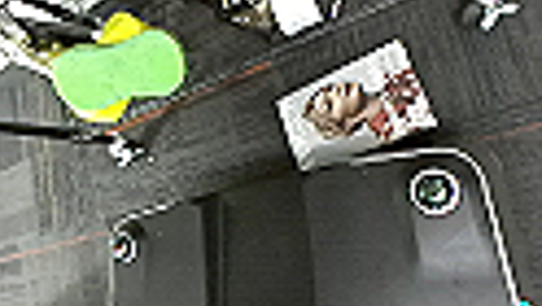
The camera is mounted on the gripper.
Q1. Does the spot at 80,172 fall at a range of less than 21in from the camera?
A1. No

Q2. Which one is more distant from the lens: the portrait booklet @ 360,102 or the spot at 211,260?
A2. The portrait booklet @ 360,102

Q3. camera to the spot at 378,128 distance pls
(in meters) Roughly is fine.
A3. Approx. 0.72m

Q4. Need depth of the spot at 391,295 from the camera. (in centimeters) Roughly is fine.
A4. Approx. 45cm

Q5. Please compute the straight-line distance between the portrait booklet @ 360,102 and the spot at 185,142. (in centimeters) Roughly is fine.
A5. Approx. 48cm

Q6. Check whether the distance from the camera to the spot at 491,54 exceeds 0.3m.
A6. Yes

